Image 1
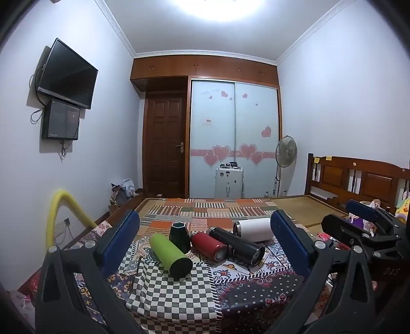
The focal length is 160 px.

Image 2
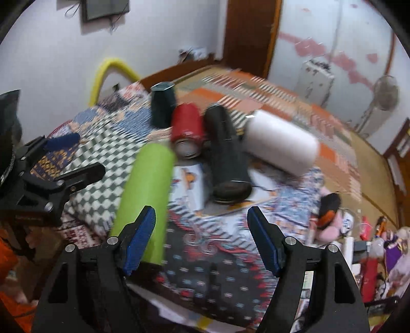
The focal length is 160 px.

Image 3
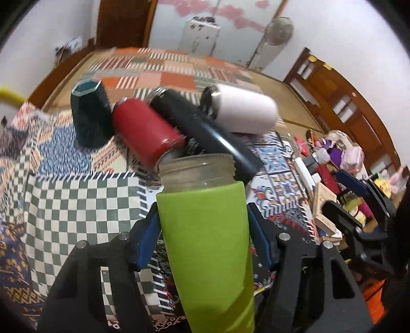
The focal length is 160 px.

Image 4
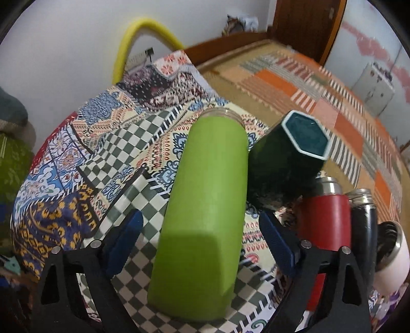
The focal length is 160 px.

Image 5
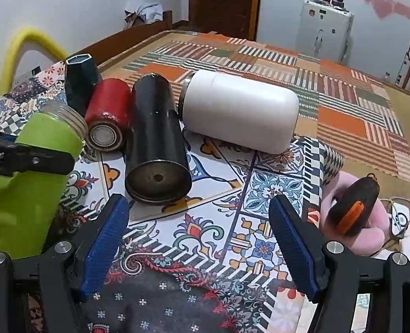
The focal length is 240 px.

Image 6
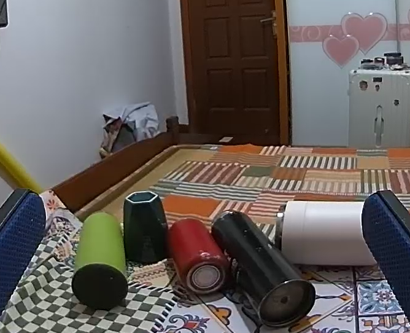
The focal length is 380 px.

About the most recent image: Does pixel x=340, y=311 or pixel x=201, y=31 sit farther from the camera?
Pixel x=201, y=31

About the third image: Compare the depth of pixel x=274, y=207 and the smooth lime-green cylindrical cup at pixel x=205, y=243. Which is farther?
Pixel x=274, y=207

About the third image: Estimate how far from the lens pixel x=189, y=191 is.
About 0.09 m

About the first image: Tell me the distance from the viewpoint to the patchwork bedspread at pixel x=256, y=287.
About 0.27 m

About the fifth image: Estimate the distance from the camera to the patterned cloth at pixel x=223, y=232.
About 0.22 m

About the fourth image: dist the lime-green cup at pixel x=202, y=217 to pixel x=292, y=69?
About 0.87 m

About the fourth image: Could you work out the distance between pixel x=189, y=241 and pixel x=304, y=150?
About 0.09 m

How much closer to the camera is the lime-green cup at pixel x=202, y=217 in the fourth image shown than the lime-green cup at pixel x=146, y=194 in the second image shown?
0.08 m

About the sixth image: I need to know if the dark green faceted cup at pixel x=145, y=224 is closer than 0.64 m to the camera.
Yes

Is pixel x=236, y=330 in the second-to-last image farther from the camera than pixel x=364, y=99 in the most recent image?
No

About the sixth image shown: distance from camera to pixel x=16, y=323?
About 0.37 m

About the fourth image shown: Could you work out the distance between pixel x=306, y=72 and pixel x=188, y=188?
About 0.92 m

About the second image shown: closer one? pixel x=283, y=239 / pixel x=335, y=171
Pixel x=283, y=239

